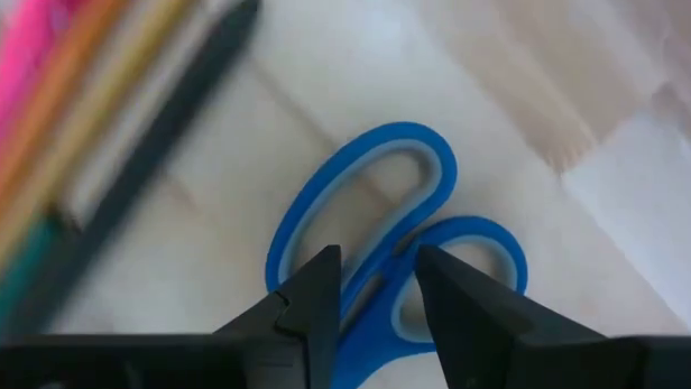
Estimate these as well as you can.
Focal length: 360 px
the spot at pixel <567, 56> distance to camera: 104 millimetres
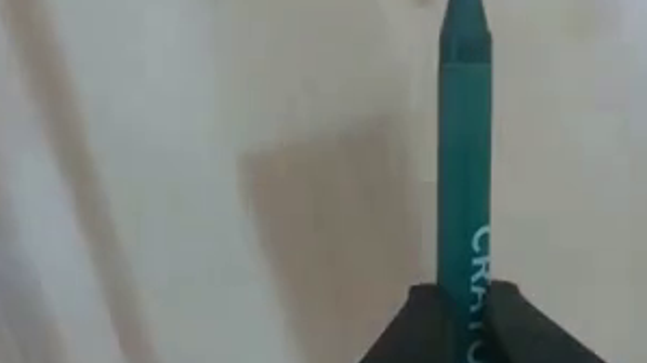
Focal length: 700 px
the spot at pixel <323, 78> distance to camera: 158 millimetres
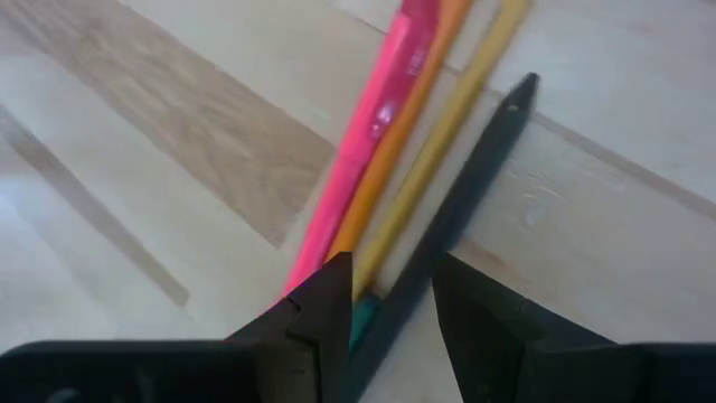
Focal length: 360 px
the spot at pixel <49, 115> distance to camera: 199 millimetres
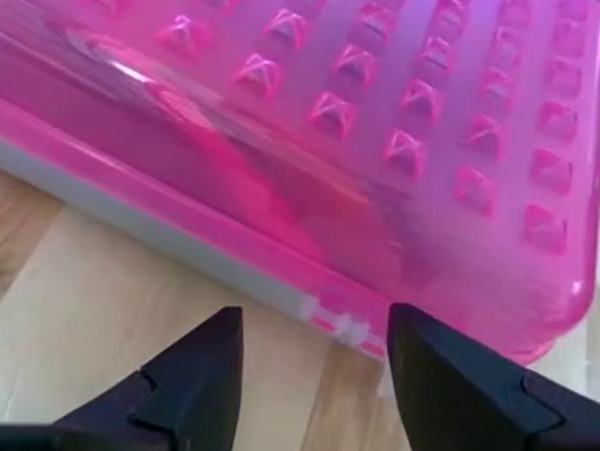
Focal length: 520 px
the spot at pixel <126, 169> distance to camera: 110 millimetres
